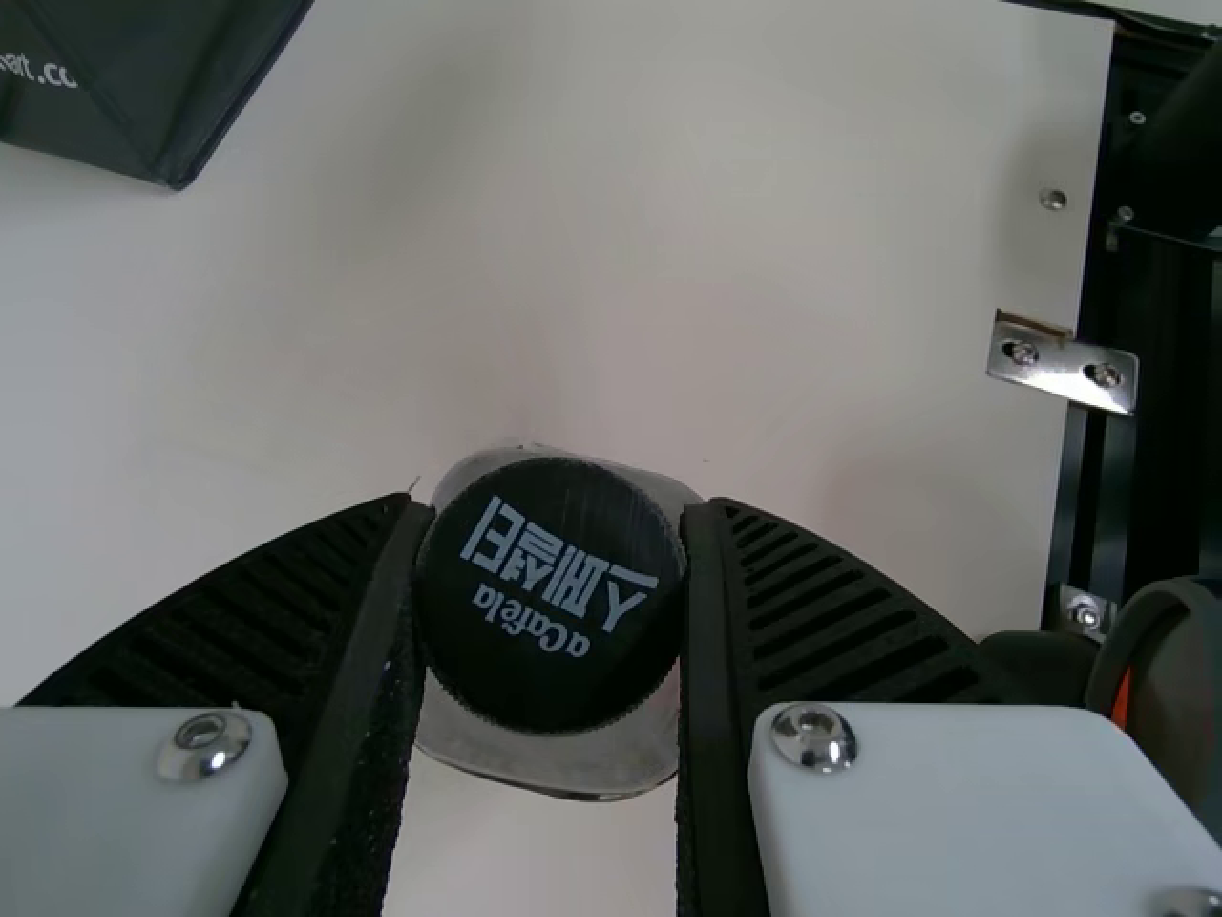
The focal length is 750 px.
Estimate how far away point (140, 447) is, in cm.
33.8
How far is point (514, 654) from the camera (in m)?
0.103
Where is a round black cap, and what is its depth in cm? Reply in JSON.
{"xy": [548, 574], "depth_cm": 10.4}
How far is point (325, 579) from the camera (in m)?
0.099
